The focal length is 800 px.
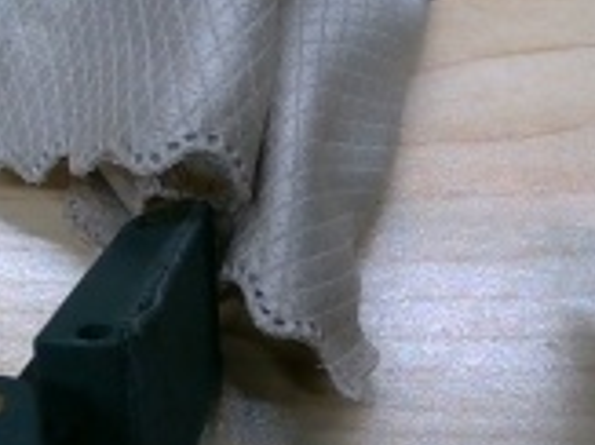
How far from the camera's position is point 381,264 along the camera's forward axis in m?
0.11

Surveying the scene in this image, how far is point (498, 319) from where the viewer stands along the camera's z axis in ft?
0.36

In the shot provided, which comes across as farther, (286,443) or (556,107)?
(556,107)

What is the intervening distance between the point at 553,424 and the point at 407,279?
0.092 ft

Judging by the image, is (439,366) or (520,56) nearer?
(439,366)

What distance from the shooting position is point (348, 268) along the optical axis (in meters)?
0.10

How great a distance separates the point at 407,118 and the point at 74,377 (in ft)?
0.25

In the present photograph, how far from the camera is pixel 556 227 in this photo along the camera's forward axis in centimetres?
11.6

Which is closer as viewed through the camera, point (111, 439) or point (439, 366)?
point (111, 439)

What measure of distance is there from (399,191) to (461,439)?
39 mm

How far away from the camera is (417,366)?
0.11m

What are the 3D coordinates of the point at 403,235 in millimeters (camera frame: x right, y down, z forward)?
(16, 2, 116)

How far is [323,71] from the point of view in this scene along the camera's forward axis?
0.321 feet

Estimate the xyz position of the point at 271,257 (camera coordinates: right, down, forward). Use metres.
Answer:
(-0.003, 0.004, 0.088)

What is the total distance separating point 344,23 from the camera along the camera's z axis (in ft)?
0.34

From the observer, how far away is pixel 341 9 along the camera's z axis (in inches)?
4.05

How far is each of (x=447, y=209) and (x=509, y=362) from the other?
1.00 inches
